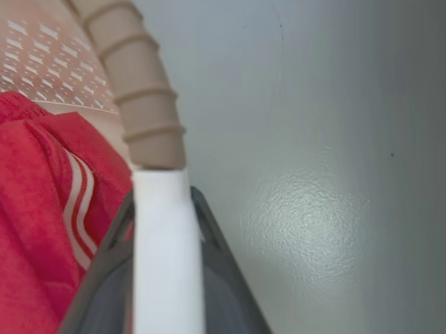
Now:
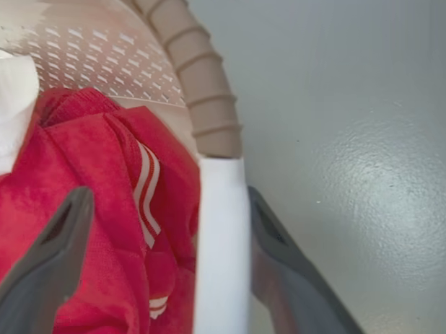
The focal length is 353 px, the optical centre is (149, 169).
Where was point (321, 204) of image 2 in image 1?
[235, 227]
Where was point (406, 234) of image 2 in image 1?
[302, 247]
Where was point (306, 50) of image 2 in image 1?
[216, 100]
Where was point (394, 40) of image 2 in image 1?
[281, 94]
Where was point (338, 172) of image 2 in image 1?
[246, 199]
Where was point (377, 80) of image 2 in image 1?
[271, 124]
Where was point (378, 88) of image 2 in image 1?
[272, 131]
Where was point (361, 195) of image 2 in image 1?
[265, 217]
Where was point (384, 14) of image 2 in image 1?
[273, 73]
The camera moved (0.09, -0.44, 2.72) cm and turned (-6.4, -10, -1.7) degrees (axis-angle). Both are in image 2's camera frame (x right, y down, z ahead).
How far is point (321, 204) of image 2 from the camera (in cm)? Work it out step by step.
Same point in image 1: (235, 227)
Lens distortion: small
Corrected for the turn = (235, 227) rotated by (6.4, 10, 1.7) degrees = (301, 193)
Parallax in x = 301 − 321 = -20 px
Pixels from centre = 301 − 149 = 152 px
Depth = (focal length × move right − pixels from centre × move ahead) / parallax = (353 × 0.09 − 152 × 2.72) / (-20) = (31.77 − 413.44) / (-20) = -381.67 / (-20) = 19.1 cm
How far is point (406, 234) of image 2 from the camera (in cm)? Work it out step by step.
Same point in image 1: (302, 247)
Lens distortion: too large to triangulate
Depth by eye ≈ 17.3 cm
